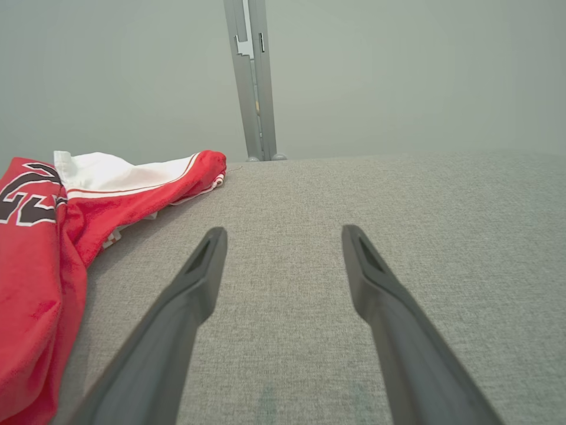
How far does the metal post at column 246, row 78 lie from the point of view of this shot? In cm, please. A rough figure will do. Write numbers in words. Answer: Sixty-three centimetres.
Find the distance between the bare pale wall at column 73, row 71 and the camera. In cm, please. A rough figure will do. Write numbers in words. Answer: Sixty-one centimetres.
Between the point at column 452, row 105 and the point at column 415, row 272, which is at greater depth? Answer: The point at column 452, row 105.
Calculate the distance from the bare pale wall at column 73, row 71 to the metal post at column 246, row 78. In cm, please. A rough figure will do. Write numbers in words. Answer: Thirty-eight centimetres.
Any idea how far the point at column 415, row 272 is from the point at column 35, row 55? In cm, please. A rough figure will do. Write numbers in words. Answer: Eighty-three centimetres.
Tell me how far into the scene the point at column 339, row 337 sits, measured from the camera. In cm, please. A rough figure will do. Write numbers in words. Answer: Eighteen centimetres.
